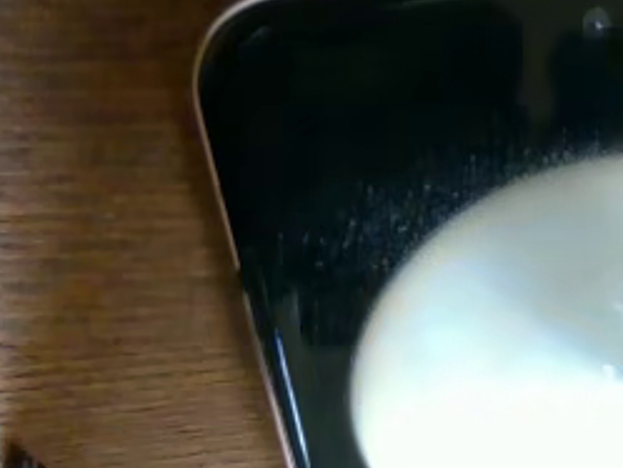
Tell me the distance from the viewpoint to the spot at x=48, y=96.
8.1 centimeters
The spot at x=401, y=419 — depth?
9.3 centimeters
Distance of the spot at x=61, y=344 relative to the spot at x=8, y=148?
2.3 centimeters
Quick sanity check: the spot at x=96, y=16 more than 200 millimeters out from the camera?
no
